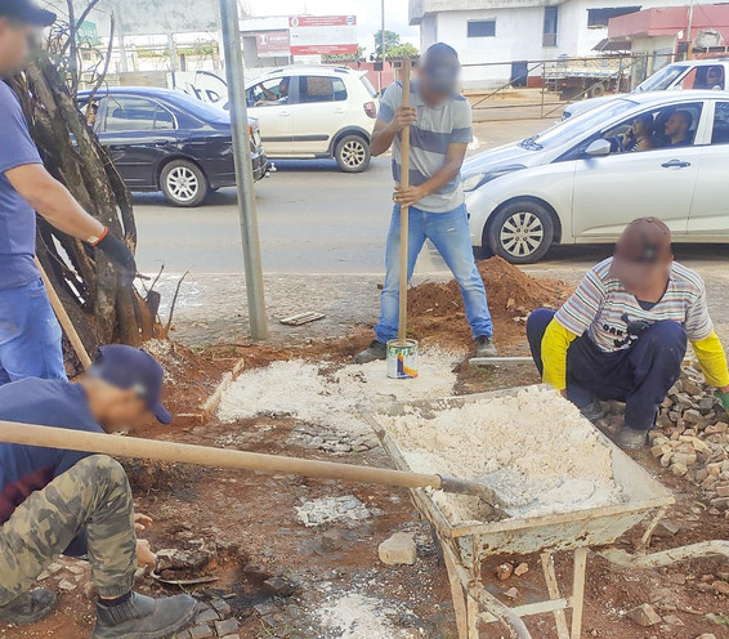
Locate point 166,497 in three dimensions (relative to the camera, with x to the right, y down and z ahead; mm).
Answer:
(-991, 894, 3513)

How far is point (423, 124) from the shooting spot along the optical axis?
480 cm

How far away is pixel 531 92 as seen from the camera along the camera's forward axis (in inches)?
1109

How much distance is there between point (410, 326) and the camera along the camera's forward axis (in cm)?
576

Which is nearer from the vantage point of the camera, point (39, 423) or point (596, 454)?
point (39, 423)

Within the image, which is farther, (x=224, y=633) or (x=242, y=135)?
(x=242, y=135)

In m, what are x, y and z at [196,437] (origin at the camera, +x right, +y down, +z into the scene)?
(-0.98, 0.69, 4.08)

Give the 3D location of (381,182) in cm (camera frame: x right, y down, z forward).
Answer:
(32, -250, 1277)

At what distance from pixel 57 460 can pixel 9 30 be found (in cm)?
165

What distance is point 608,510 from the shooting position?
2.20 metres

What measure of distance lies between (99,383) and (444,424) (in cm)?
143

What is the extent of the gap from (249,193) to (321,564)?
2996 mm

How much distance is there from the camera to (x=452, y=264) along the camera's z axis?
503 cm

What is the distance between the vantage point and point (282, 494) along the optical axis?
3553mm

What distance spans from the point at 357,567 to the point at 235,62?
11.3 ft

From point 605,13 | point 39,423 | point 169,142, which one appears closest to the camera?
point 39,423

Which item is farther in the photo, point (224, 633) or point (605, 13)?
point (605, 13)

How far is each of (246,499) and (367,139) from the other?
10878mm

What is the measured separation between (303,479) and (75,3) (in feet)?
12.6

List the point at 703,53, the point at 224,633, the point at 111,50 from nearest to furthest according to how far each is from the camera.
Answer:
the point at 224,633, the point at 111,50, the point at 703,53

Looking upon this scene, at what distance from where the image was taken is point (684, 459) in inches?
144

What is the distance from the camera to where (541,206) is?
7.46 metres

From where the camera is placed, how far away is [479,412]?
3088 mm
